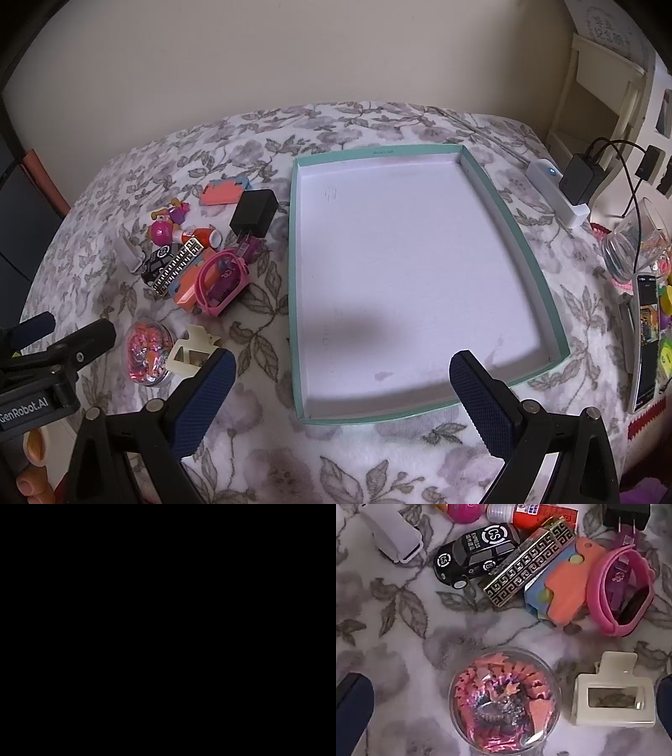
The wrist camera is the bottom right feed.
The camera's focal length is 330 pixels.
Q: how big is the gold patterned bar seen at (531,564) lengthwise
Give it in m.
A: Roughly 0.080 m.
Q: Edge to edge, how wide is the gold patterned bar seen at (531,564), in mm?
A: roughly 26 mm
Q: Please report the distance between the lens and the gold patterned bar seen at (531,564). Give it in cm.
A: Somewhere near 24.2 cm.
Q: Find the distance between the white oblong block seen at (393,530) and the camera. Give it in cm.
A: I'd say 24.2 cm.
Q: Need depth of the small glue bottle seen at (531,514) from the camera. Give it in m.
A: 0.265 m.
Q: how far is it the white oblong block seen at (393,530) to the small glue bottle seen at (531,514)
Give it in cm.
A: Around 11.0 cm, point to point.
